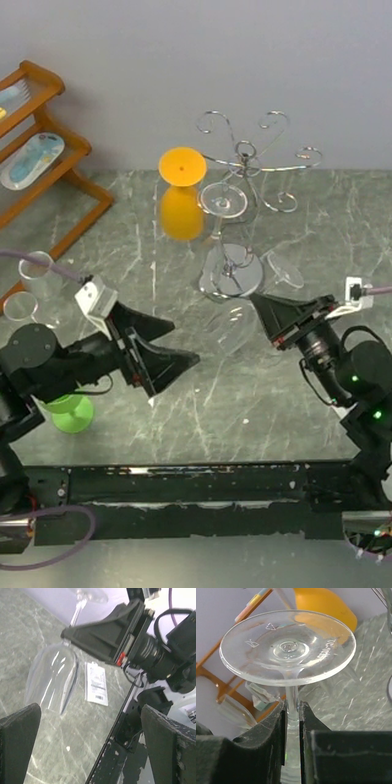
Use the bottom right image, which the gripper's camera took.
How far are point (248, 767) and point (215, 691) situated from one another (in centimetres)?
78.2

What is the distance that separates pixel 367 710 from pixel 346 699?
2.95 inches

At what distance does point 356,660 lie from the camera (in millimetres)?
543

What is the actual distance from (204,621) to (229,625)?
9.9 cm

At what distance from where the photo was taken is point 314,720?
10.4cm

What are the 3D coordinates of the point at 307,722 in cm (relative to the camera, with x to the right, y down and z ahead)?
(0.7, 1.9, 10.0)

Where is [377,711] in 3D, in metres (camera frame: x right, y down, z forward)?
(0.174, 0.054, 0.384)

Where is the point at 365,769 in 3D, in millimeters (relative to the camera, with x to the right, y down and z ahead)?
(12, 14, 31)

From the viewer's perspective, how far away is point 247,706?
0.782 metres

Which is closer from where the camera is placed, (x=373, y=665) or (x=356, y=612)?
(x=373, y=665)

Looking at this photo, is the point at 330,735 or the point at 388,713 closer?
the point at 330,735

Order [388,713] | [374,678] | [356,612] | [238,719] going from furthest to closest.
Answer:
[356,612], [238,719], [374,678], [388,713]

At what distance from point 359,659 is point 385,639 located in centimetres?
8.7

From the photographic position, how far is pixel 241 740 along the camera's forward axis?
0.249ft

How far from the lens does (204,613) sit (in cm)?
75.6

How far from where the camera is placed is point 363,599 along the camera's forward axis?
600mm

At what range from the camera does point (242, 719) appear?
509 millimetres

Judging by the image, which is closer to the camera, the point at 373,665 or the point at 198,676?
the point at 373,665

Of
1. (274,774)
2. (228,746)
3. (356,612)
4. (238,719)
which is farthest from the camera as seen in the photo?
(356,612)

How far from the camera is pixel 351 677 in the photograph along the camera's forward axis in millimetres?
508

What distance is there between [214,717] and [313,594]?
0.650 metres

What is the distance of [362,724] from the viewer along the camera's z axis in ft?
1.287

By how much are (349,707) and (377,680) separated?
0.302 feet
